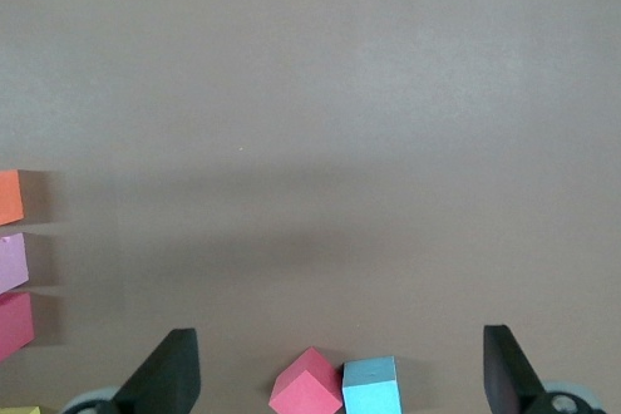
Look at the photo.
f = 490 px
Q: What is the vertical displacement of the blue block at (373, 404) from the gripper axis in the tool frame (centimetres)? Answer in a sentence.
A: Viewed through the wrist-mounted camera, the blue block at (373, 404) is displaced vertically from the gripper's boresight by 26.4 centimetres down.
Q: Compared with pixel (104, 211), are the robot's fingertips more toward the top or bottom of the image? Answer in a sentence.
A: The robot's fingertips are nearer the bottom of the image than pixel (104, 211).
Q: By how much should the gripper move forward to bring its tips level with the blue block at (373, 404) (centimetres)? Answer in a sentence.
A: The forward offset of the blue block at (373, 404) from the gripper's fingertips along the tool axis is 35.4 centimetres.
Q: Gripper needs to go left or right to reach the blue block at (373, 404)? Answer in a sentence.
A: To reach the blue block at (373, 404), the hand has to go right.
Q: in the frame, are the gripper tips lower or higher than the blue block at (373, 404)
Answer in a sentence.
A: In the frame, the gripper tips appear higher than the blue block at (373, 404).
